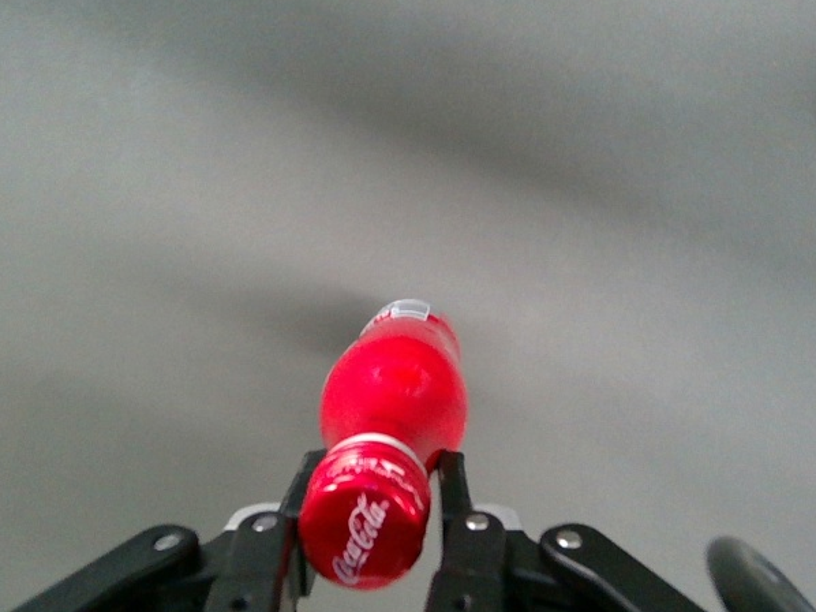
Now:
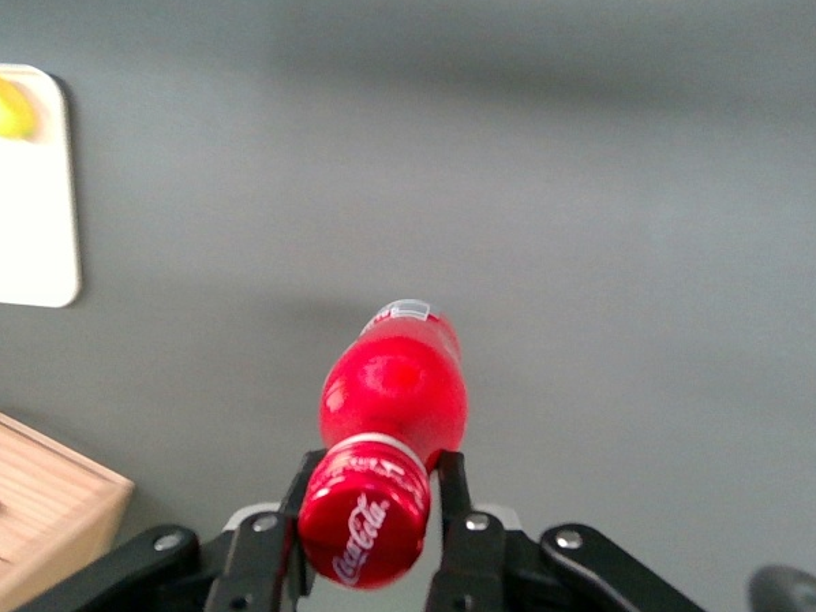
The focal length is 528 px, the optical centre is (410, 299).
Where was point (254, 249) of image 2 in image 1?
[14, 239]
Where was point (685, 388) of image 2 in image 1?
hidden
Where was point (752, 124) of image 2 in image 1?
[637, 230]
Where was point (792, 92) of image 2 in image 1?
[688, 203]
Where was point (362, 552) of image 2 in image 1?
moved
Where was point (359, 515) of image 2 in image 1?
moved
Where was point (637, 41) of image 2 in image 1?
[522, 98]
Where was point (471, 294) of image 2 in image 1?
[268, 358]
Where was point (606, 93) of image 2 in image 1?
[474, 151]
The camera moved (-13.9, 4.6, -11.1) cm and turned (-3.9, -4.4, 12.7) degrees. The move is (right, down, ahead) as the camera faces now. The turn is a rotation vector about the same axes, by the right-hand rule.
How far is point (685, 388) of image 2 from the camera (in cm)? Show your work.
Match in image 1: hidden, so can't triangulate
Depth ≈ 55.3 cm
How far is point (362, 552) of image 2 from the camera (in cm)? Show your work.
Match in image 1: it moved, so can't triangulate
Depth ≈ 10.4 cm
